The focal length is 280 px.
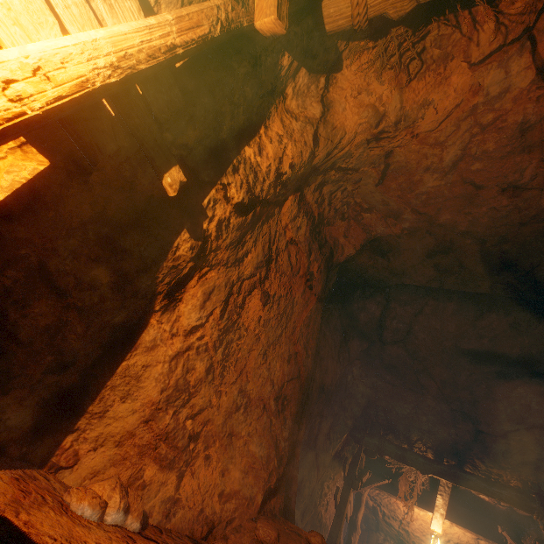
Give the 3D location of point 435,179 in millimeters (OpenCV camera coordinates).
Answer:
(2216, -1257, 3774)

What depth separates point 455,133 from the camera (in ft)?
10.8

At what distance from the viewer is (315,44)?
103 inches

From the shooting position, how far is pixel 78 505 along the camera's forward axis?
163 cm

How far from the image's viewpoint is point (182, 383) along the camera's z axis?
2.57 meters

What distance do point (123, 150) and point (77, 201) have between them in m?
0.42

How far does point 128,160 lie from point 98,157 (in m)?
0.44

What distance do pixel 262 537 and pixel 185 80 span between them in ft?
12.2

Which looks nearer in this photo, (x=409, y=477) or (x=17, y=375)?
(x=17, y=375)

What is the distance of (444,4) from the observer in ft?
8.46

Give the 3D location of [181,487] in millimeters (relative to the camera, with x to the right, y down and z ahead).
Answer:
(-791, 1888, 2480)

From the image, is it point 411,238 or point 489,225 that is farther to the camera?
point 411,238

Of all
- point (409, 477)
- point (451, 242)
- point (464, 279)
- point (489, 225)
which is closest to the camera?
point (489, 225)

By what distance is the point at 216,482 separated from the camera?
273 centimetres

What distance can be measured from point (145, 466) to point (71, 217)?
79.0 inches

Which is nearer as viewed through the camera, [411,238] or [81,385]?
[81,385]

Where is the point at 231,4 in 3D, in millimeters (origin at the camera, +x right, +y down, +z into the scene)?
(-231, -1535, 1594)

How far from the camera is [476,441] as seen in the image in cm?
682

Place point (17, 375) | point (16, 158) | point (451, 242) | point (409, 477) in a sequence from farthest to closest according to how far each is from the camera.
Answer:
point (409, 477) > point (451, 242) > point (17, 375) > point (16, 158)

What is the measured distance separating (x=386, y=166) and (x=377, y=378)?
573cm

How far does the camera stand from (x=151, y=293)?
2.19 m

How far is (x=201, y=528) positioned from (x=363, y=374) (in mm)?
5928

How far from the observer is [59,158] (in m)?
1.55
